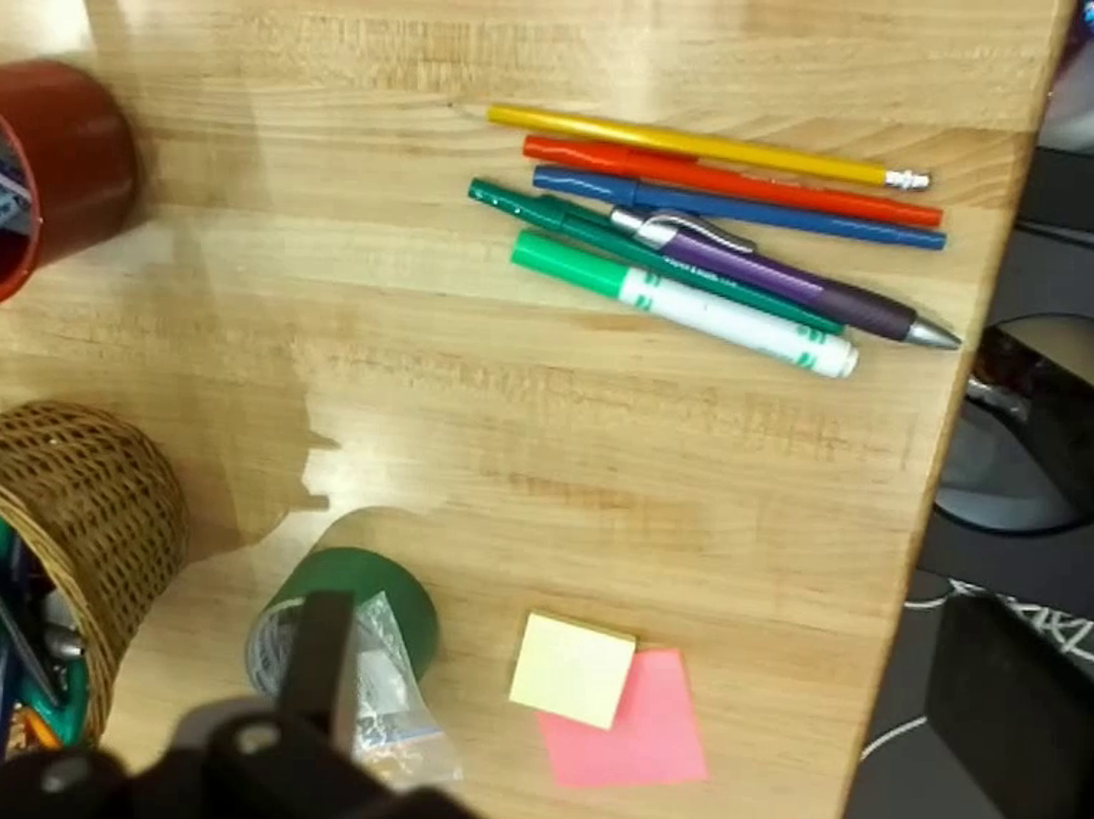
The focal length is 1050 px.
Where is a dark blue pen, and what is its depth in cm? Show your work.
Pixel: (622, 191)
Edge pixels: (533, 176), (943, 246)
Size in the image = √((943 − 533)² + (246 − 176)²) = 416 px
Real size ≈ 15.1 cm
Depth = focal length × real size / size in the image = 1050 × 15.1 / 416 = 38.1 cm
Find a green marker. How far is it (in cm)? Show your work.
Pixel: (559, 217)
Edge pixels: (471, 182), (842, 326)
Size in the image = √((842 − 471)² + (326 − 182)²) = 398 px
Real size ≈ 15.2 cm
Depth = focal length × real size / size in the image = 1050 × 15.2 / 398 = 40.1 cm
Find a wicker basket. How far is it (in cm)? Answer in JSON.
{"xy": [81, 485], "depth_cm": 45.0}
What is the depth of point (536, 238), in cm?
41.1
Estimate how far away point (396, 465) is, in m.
0.481
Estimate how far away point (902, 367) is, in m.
0.405
